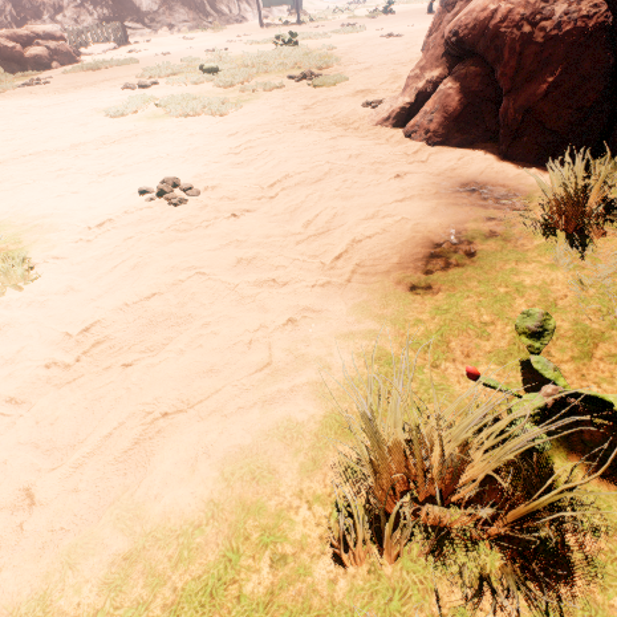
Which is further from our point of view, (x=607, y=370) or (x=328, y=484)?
(x=607, y=370)

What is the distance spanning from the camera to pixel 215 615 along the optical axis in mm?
1166

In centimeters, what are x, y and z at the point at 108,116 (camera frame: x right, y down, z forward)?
(-334, -322, 685)

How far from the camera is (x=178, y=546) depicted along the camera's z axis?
4.31ft

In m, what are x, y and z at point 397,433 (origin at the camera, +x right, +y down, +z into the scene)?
(0.27, 0.38, 1.33)

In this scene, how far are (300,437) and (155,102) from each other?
25.7ft

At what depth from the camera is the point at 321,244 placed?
2.68 metres

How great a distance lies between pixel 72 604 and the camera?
1.22m

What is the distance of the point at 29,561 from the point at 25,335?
129cm

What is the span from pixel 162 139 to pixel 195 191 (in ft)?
7.22

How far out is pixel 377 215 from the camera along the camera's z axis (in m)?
2.96

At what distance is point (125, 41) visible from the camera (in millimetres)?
20035

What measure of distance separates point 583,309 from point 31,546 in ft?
7.58

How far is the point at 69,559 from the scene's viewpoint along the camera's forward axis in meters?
1.31

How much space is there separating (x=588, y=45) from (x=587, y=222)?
1590 mm

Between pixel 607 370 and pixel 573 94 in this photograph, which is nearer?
pixel 607 370

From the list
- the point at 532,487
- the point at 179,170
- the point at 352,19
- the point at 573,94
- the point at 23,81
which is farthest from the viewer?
the point at 352,19

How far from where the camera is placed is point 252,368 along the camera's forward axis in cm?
190

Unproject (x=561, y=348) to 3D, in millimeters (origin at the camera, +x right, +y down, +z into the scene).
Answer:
(1047, 158, 1776)

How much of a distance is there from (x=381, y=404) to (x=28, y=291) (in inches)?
92.9

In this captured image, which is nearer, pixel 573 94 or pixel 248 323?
pixel 248 323

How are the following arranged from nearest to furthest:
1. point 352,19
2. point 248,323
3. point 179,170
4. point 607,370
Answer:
point 607,370
point 248,323
point 179,170
point 352,19

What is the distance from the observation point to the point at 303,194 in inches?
132
